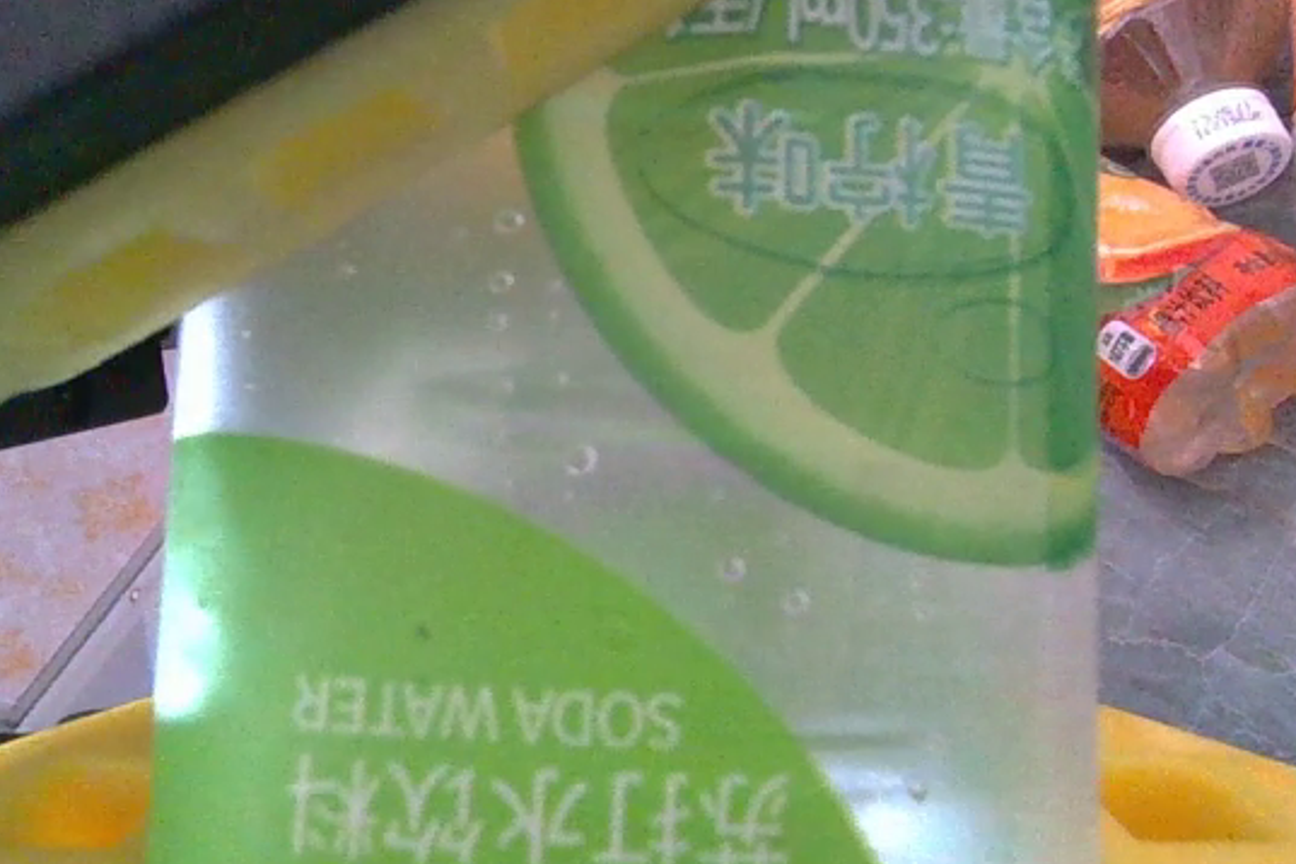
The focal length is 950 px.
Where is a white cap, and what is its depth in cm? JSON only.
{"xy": [1222, 143], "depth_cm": 24.9}
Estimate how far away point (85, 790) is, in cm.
6.9
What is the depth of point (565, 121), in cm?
4.6
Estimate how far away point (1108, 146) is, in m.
0.282
